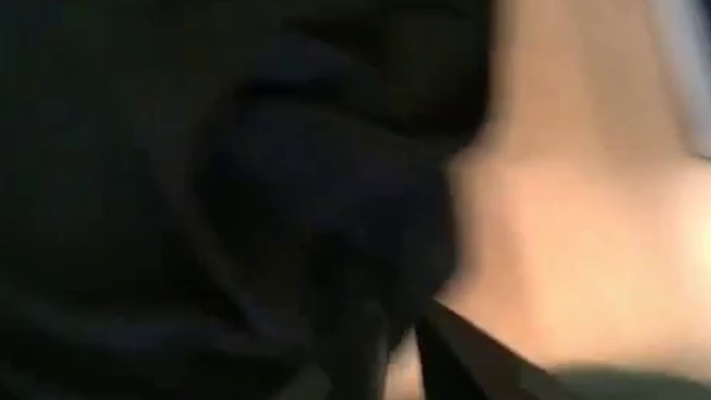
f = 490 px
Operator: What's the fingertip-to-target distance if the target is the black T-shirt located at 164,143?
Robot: about 13.2 cm
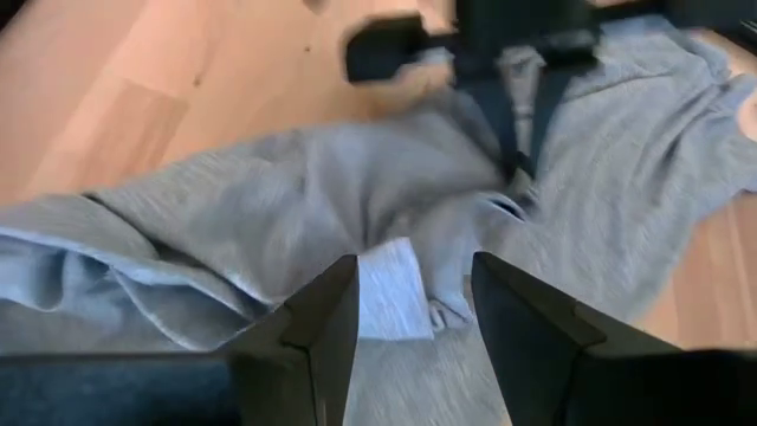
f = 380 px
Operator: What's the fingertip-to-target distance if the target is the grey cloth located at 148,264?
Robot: about 11.9 cm
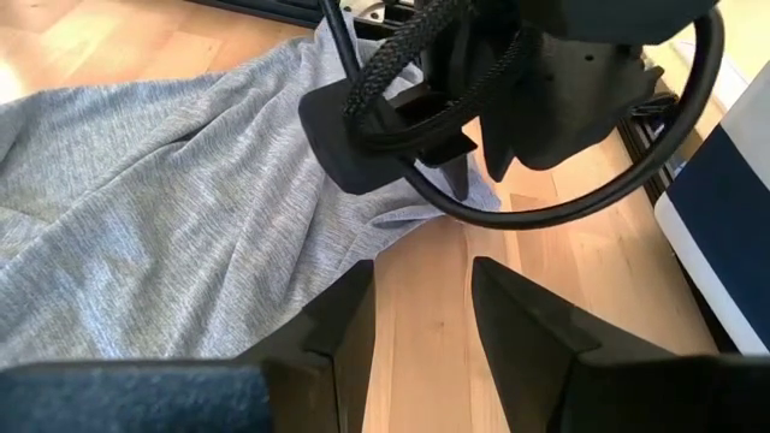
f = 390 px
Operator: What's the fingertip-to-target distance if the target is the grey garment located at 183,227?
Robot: about 19.9 cm
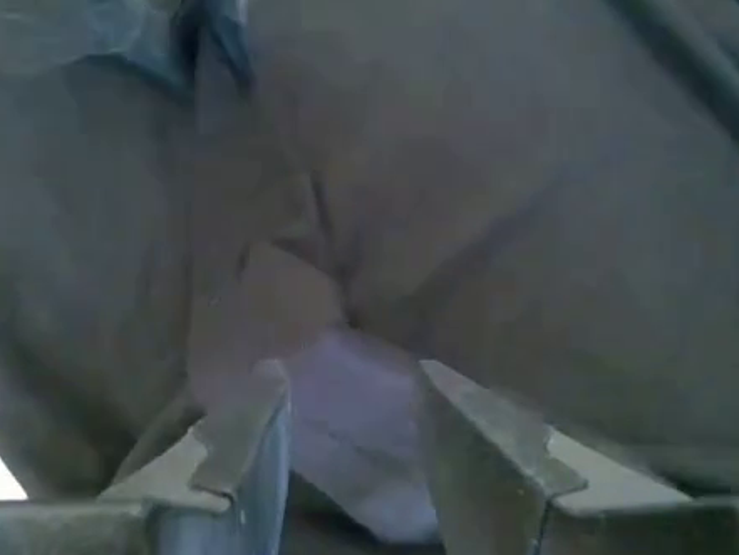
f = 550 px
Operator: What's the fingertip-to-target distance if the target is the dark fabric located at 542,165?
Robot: about 18.3 cm
